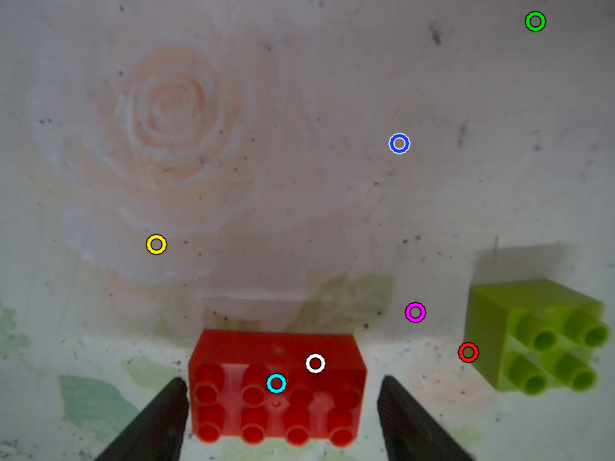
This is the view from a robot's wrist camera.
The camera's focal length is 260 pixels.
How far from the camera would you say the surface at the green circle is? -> About 0.091 metres
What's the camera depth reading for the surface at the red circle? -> About 0.115 metres
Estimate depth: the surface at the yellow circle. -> About 0.095 metres
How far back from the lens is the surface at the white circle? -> About 0.091 metres
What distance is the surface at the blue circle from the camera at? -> About 0.096 metres
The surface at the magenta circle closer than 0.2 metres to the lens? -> Yes
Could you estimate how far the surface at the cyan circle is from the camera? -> About 0.089 metres
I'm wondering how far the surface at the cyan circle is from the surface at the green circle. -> About 0.139 metres
